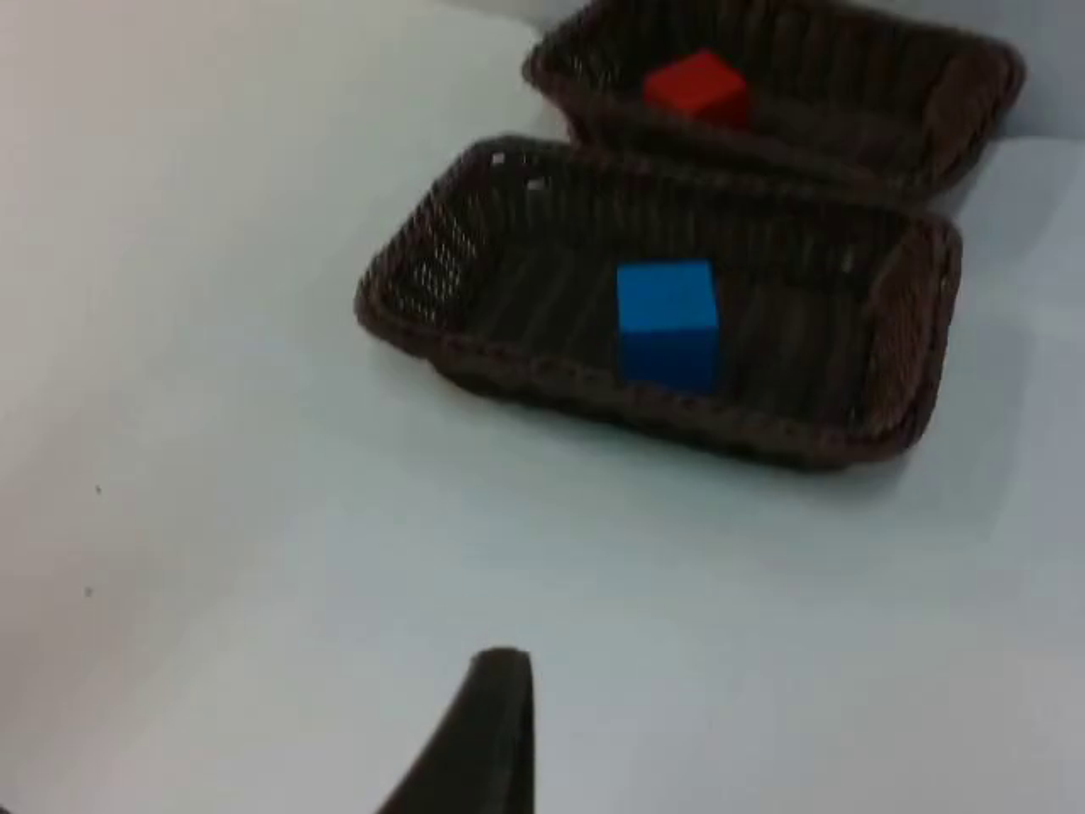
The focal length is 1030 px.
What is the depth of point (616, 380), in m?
0.50
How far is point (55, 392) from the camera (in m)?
0.59
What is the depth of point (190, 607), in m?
0.49
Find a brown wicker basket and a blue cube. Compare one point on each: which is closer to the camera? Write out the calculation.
Brown wicker basket: at (492, 287), depth ~ 61.8 cm
Blue cube: at (668, 317), depth ~ 52.1 cm
Depths: 52.1 < 61.8
Closer to the camera: blue cube
